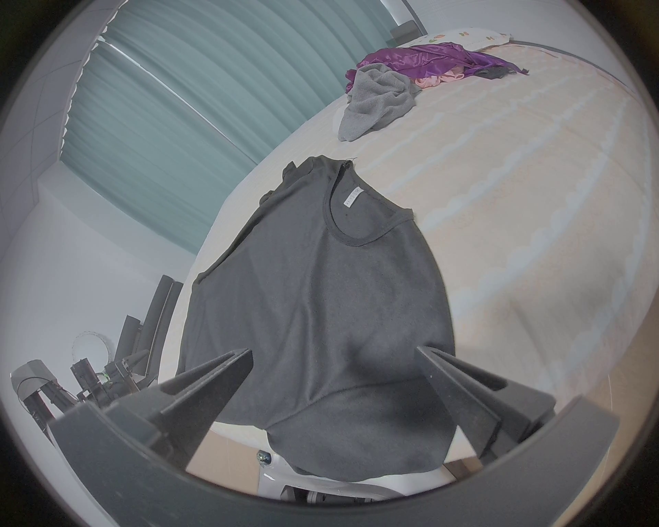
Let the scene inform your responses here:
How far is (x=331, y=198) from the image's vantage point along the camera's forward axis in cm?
27.0

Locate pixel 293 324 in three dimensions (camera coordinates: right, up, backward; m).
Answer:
(-0.040, -0.068, -0.193)

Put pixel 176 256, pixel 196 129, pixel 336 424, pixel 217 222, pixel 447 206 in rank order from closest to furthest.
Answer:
1. pixel 336 424
2. pixel 447 206
3. pixel 217 222
4. pixel 196 129
5. pixel 176 256

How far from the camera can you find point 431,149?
0.193m

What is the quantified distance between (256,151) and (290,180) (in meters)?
1.398

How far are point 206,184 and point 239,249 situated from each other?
174.4 centimetres

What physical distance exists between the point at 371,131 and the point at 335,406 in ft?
1.442

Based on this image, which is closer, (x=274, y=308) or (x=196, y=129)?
(x=274, y=308)

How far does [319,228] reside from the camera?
249 mm

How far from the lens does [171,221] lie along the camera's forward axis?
1.753 meters

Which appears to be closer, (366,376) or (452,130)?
(366,376)

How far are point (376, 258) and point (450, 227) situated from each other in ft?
0.245

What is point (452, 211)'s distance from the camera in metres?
0.143

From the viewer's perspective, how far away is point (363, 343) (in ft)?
0.441

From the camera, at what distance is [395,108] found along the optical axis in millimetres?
263

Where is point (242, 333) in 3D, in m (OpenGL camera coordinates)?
(-0.132, -0.107, -0.246)

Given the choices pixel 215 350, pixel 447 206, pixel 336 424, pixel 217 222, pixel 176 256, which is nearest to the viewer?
pixel 336 424

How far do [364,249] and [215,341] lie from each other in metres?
0.319

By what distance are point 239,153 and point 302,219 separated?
5.347 feet

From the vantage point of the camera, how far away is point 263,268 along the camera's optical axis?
29.2cm

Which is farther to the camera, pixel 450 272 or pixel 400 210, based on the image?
pixel 400 210

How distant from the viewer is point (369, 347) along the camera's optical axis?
0.130 m

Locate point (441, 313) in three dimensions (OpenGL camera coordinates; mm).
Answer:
(79, -35, -109)
